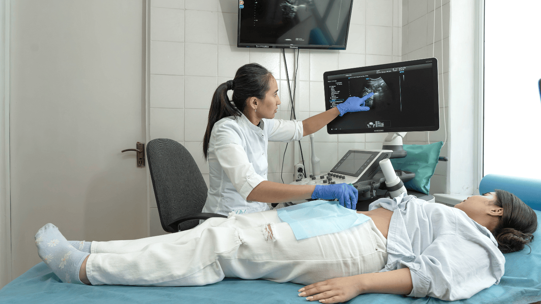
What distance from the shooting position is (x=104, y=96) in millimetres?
2209

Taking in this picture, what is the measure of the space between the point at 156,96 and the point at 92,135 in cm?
55

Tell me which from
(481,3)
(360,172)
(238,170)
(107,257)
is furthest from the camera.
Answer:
(481,3)

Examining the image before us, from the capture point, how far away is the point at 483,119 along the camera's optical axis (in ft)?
6.60

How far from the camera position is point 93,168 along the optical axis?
222cm

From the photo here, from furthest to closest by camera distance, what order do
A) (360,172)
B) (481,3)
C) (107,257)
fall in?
(481,3)
(360,172)
(107,257)

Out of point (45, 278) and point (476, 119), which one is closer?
point (45, 278)

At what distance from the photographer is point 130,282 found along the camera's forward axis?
37.6 inches

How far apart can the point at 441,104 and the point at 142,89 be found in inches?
80.6

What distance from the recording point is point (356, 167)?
1.63 meters

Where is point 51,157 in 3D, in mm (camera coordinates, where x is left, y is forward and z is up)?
(1509, 2174, -40)

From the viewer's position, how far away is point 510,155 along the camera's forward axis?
73.9 inches

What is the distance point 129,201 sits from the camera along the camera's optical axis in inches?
89.4

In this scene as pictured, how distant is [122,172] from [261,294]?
171 cm

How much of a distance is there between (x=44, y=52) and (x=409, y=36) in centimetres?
258

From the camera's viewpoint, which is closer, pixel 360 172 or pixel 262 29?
pixel 360 172

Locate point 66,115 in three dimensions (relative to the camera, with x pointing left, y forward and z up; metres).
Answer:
(1.40, 2.17, 0.25)

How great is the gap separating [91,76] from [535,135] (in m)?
2.77

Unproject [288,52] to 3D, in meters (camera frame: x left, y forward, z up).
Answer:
(-0.13, 2.30, 0.73)

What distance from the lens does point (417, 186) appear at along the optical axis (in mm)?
1731

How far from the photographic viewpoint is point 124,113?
7.34ft

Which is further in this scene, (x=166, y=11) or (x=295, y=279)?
(x=166, y=11)

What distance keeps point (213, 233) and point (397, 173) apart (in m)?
1.16
